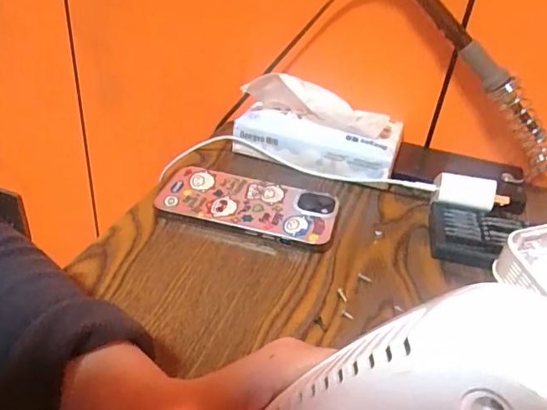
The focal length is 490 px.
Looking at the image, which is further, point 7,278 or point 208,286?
point 208,286

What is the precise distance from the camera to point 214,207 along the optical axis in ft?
1.30

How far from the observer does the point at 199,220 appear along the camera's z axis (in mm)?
390

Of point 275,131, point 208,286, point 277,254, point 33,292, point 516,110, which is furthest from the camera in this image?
point 275,131

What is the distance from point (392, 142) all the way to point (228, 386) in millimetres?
335

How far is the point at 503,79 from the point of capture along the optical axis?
411 millimetres

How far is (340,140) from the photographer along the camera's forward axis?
0.45 metres

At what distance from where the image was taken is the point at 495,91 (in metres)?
0.42

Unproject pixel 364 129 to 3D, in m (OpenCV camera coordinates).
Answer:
(0.082, -0.068, 0.443)

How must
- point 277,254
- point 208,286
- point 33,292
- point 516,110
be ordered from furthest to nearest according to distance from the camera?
point 516,110 > point 277,254 > point 208,286 > point 33,292

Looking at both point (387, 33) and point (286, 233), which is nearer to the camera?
point (286, 233)

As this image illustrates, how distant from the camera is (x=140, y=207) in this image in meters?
0.40

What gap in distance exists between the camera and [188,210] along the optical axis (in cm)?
39.1

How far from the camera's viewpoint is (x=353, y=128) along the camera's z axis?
442 mm

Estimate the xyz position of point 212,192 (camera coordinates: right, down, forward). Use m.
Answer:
(-0.052, -0.010, 0.416)

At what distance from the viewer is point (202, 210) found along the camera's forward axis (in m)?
0.39

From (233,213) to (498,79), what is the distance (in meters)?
0.24

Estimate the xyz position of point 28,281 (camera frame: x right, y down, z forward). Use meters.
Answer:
(-0.126, 0.040, 0.246)

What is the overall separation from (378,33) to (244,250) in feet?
0.87

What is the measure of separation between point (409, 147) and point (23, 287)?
389 millimetres

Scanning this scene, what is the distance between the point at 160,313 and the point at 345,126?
236 millimetres

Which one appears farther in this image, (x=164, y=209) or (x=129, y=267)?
(x=164, y=209)

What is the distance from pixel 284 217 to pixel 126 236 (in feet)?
0.41
